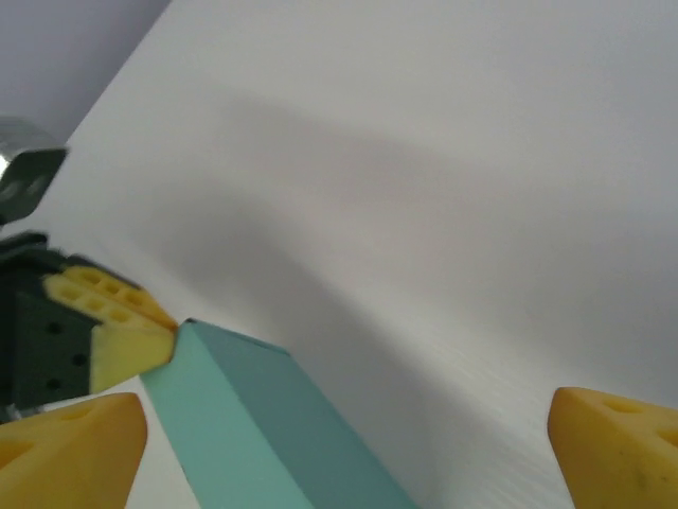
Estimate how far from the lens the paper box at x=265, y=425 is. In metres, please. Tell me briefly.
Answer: That's 0.18 m.
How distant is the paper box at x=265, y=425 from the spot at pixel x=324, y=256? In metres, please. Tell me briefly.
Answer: About 0.15 m, straight-line.
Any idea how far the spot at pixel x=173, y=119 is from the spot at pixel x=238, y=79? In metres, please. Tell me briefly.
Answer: My estimate is 0.09 m.
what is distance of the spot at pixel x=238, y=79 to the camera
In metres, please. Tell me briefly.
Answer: The spot at pixel x=238, y=79 sits about 0.44 m away.
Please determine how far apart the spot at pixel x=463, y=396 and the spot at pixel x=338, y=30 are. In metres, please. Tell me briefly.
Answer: Estimated: 0.35 m.
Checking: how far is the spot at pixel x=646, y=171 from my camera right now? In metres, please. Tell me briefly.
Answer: Around 0.24 m.
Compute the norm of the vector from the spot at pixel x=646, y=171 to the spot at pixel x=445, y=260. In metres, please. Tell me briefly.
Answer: Looks like 0.13 m.
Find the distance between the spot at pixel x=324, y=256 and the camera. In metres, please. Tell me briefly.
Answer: The camera is 0.31 m from the spot at pixel x=324, y=256.
